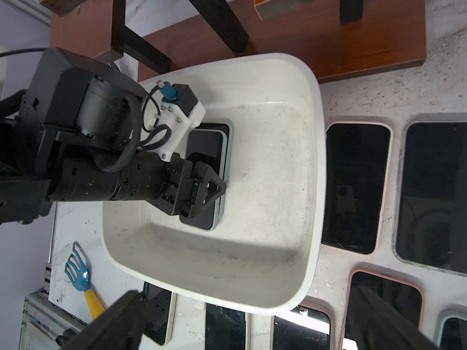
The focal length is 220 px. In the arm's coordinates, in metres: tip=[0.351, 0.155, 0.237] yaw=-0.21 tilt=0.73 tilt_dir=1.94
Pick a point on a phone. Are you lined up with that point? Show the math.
Phone: pixel (159, 312)
Going straight down, the gripper lands at: (307, 249)
Error right in the image ≈ -0.281 m
Error up in the image ≈ -0.137 m
Image right, in the arm's axes = (cos(yaw), sin(yaw)) = (cos(-0.21), sin(-0.21)) = (0.978, -0.208)
Image up, in the arm's axes = (-sin(yaw), cos(yaw)) = (0.208, 0.978)
Move = error right × image right + error up × image up = -0.281 × (0.978, -0.208) + (-0.137) × (0.208, 0.978) = (-0.303, -0.076) m
New position = tip + move = (0.351, 0.155) + (-0.303, -0.076) = (0.048, 0.079) m
Distance to move = √((-0.303)² + (-0.076)²) = 0.312 m
Lined up (within 0.02 m)? 0.312 ≥ 0.02, so no
